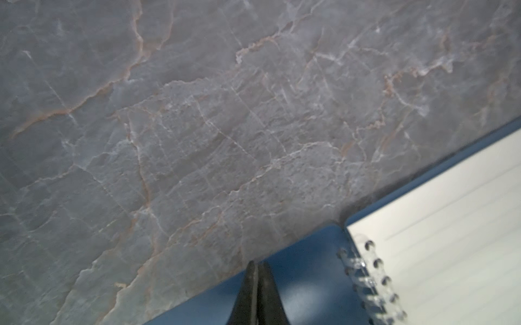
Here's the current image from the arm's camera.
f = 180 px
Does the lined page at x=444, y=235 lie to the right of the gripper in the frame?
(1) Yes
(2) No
(1) Yes
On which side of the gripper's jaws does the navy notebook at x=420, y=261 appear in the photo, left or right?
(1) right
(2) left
(1) right
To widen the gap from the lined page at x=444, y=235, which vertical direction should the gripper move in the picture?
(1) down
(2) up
(1) down
